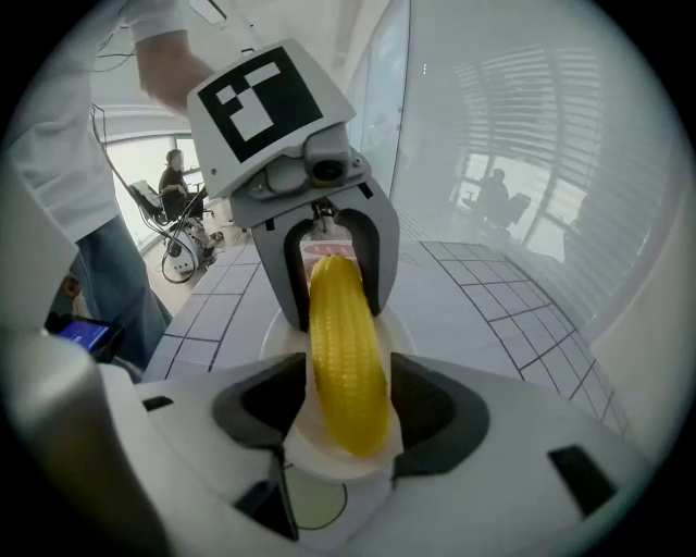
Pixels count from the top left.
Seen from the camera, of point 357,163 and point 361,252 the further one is point 361,252.
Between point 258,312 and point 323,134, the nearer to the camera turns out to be point 323,134.
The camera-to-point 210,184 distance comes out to 6.5 centimetres.
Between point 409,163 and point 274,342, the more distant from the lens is point 409,163.
